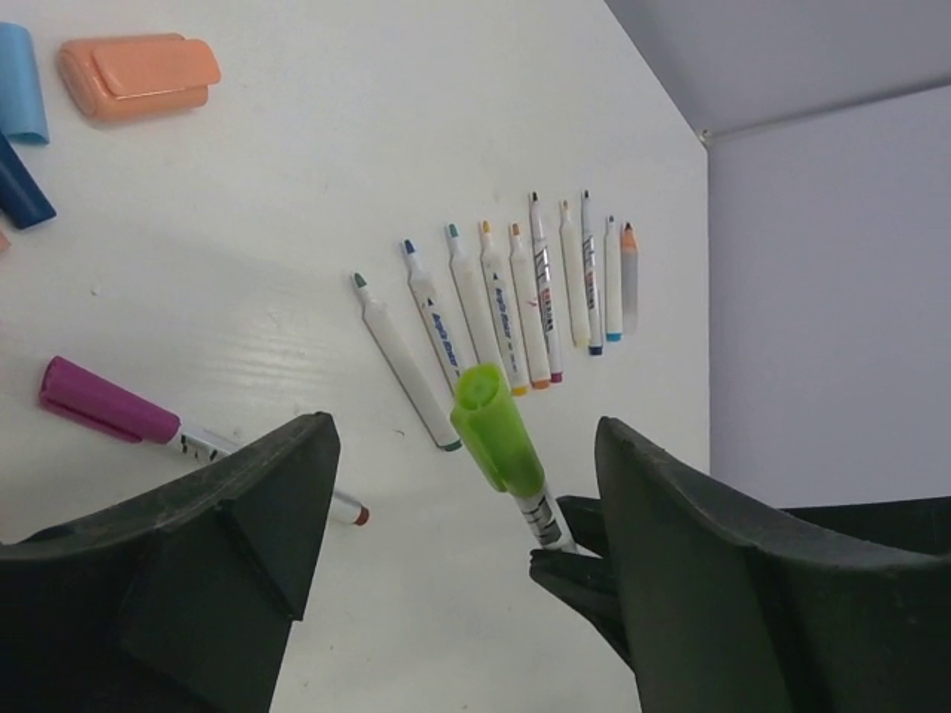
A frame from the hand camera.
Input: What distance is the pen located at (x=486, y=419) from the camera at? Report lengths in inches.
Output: That's 4.8in.
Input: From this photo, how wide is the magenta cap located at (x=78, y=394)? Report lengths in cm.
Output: I'd put it at 1.5cm.
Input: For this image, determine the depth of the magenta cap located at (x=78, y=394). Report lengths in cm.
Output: 17.1cm.
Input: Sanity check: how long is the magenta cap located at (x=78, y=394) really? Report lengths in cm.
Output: 4.0cm end to end.
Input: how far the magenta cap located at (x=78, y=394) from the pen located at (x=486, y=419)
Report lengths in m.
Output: Just about 0.130m.
